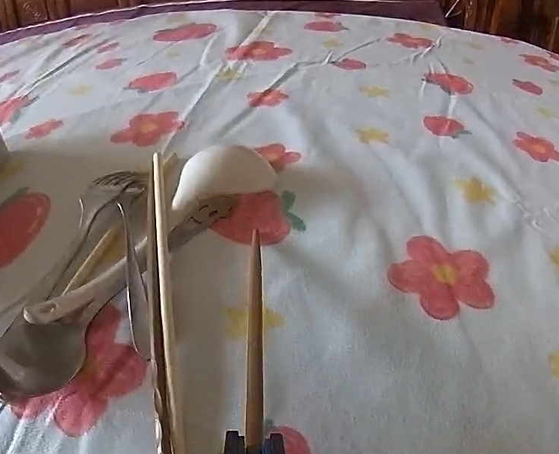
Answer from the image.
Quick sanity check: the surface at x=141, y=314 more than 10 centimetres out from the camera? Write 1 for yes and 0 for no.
1
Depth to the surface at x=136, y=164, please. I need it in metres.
Somewhere near 0.308 metres.
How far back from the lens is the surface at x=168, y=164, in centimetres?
The depth is 29.8 centimetres.
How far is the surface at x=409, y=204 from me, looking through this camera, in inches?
Around 10.3 inches.
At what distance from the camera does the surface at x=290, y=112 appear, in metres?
The depth is 0.351 metres.
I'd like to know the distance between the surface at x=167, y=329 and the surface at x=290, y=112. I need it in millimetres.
My estimate is 215 millimetres.
